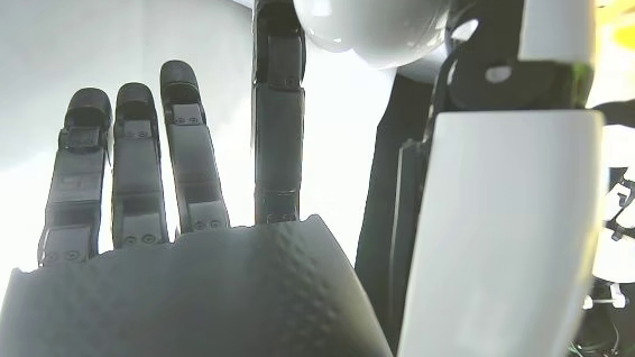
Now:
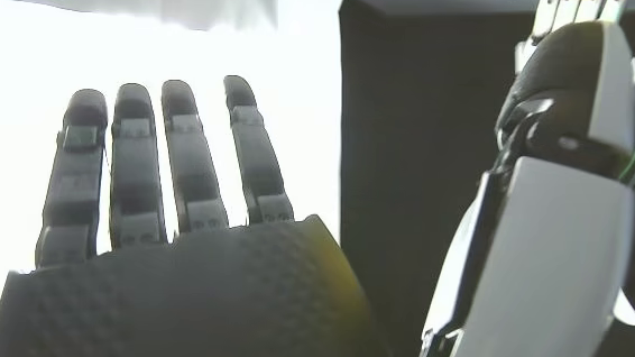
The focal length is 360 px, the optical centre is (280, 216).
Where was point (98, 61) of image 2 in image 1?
[35, 222]
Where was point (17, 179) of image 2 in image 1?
out of view
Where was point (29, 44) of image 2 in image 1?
out of view
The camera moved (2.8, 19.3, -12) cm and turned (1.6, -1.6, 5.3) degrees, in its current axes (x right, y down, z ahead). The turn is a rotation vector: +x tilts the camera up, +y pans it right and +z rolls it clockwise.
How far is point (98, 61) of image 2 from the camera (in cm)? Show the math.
Match in image 1: (35, 222)
Lens distortion: too large to triangulate
Depth ≈ 37.4 cm
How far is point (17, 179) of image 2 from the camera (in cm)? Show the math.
Match in image 1: out of view, so can't triangulate
Depth ≈ 34.1 cm
